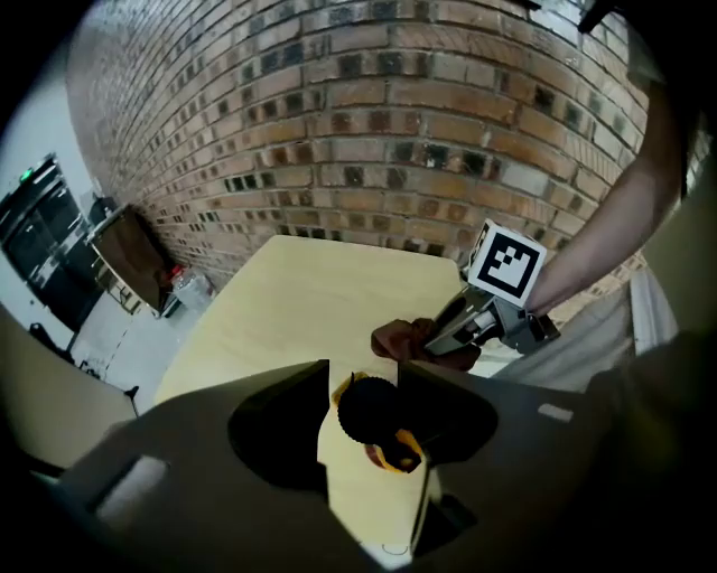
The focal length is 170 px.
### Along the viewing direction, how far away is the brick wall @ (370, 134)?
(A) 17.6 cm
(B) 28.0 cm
(B) 28.0 cm

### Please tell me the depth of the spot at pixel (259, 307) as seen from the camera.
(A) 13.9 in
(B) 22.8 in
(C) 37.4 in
(A) 13.9 in

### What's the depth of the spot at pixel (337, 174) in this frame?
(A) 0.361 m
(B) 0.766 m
(A) 0.361 m

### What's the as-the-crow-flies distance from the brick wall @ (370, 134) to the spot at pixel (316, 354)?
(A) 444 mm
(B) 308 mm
(A) 444 mm

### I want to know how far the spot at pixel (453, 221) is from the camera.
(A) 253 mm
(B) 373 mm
(B) 373 mm

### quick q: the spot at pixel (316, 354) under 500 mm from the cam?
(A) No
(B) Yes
(B) Yes

